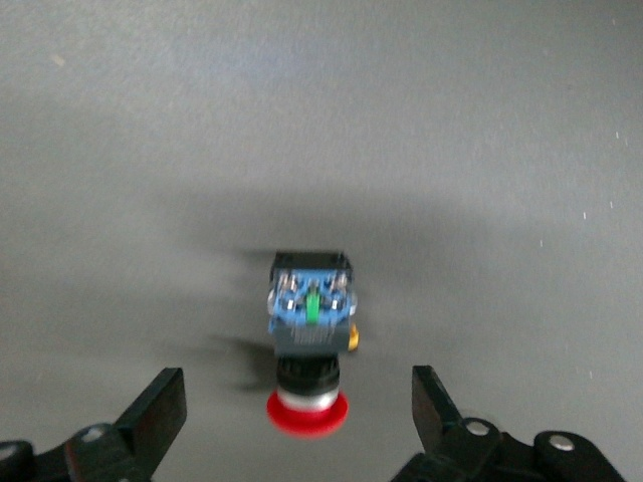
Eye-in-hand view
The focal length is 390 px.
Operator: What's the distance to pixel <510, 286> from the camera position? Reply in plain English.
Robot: I'd estimate 19.5 centimetres.
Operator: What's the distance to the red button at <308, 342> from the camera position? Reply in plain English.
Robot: I'd estimate 15.7 centimetres.
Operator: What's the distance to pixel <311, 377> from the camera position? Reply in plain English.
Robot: I'd estimate 16.0 centimetres.
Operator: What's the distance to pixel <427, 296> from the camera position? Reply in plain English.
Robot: I'd estimate 19.2 centimetres.
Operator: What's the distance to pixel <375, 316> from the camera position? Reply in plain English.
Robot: I'd estimate 19.2 centimetres.
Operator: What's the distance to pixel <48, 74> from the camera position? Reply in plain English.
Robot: I'd estimate 14.9 centimetres.
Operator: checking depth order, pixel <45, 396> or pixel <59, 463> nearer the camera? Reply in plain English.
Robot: pixel <59, 463>
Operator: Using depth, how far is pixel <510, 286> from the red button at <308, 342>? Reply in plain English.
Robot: Looks like 10.9 centimetres.
